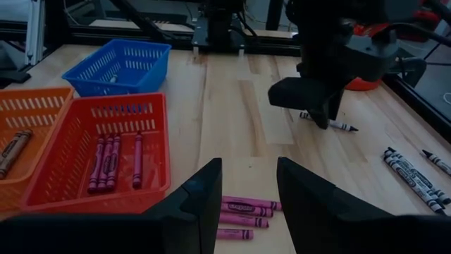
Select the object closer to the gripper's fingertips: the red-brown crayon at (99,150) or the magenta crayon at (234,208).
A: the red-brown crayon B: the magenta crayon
B
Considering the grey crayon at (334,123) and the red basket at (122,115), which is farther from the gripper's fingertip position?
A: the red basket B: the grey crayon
B
